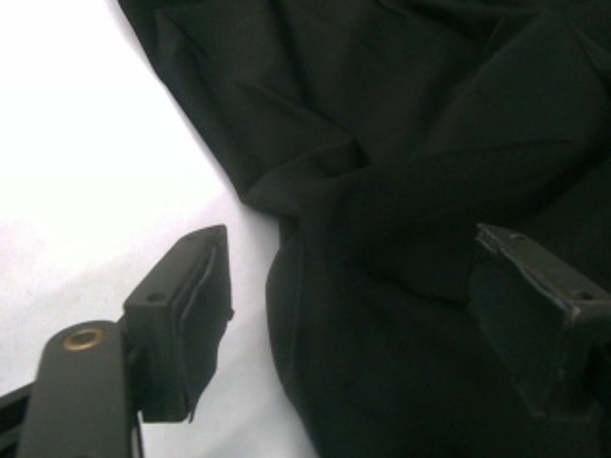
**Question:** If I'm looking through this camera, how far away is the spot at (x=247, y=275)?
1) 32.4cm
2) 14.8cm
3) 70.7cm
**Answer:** 2)

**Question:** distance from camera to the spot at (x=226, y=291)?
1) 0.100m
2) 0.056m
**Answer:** 1)

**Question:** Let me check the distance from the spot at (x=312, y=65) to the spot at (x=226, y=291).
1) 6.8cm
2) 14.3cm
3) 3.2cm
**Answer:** 2)

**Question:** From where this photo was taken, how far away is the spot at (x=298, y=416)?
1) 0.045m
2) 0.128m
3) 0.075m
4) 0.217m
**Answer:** 2)

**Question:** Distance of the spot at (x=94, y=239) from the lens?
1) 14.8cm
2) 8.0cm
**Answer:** 1)

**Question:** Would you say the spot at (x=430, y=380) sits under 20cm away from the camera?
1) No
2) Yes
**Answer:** 2)

